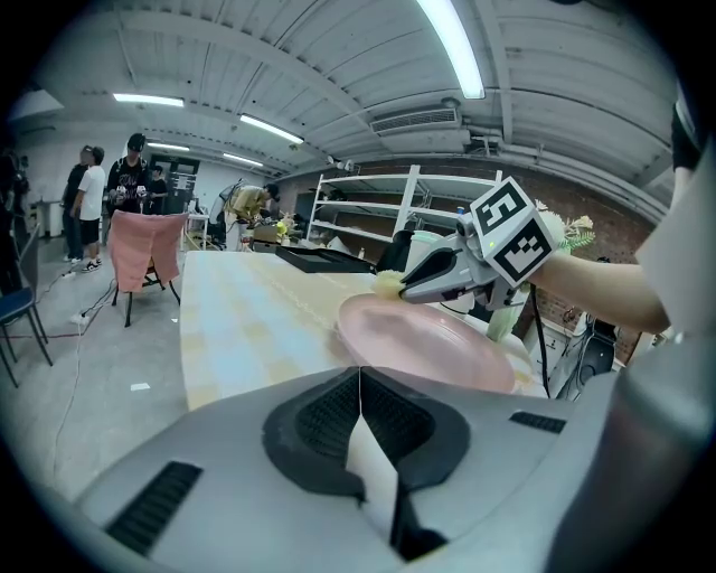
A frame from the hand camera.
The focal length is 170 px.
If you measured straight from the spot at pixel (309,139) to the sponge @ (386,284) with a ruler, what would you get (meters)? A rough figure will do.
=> A straight line from the spot at pixel (309,139) to the sponge @ (386,284) would be 4.3 m long.
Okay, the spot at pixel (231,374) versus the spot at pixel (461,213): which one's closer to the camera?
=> When the spot at pixel (231,374) and the spot at pixel (461,213) are compared by distance to the camera, the closer is the spot at pixel (231,374).
